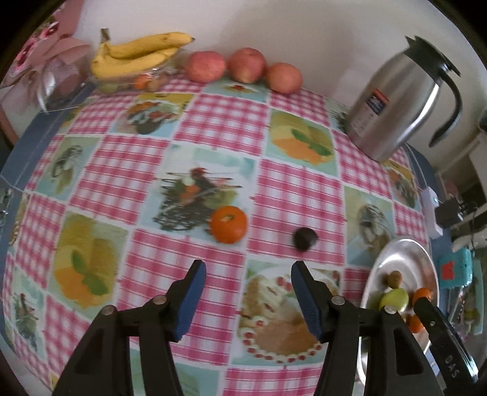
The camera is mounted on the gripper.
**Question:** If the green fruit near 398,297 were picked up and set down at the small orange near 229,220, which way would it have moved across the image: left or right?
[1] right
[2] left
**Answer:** 2

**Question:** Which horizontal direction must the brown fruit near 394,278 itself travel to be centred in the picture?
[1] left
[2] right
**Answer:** 1

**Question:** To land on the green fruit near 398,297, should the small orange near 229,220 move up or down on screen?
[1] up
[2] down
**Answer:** 2

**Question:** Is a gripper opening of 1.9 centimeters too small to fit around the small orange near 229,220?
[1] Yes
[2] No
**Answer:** 1

